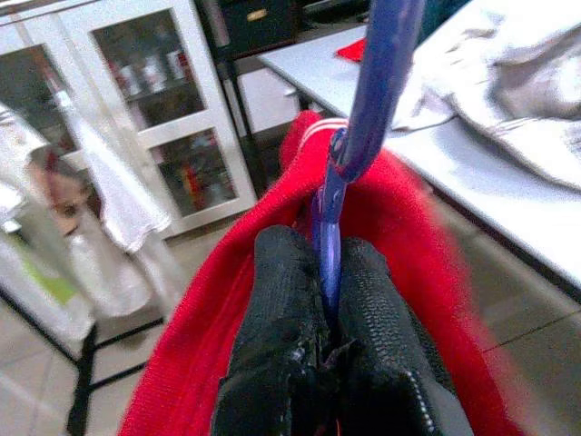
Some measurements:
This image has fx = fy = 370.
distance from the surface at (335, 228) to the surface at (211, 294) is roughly 4.4 cm
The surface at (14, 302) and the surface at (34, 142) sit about 47.5 cm from each other.
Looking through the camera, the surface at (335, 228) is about 8.5 cm away.
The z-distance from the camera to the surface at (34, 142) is 60.7 cm.
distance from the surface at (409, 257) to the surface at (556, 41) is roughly 22.3 cm
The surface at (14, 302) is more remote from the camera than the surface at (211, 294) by 75.8 cm.
